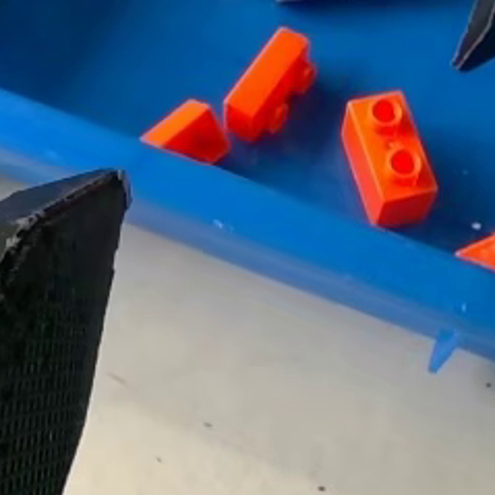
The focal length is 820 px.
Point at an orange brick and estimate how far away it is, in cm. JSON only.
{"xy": [384, 148], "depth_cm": 20.0}
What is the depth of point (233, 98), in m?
0.206
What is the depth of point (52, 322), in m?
0.076
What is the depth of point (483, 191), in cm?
21.7
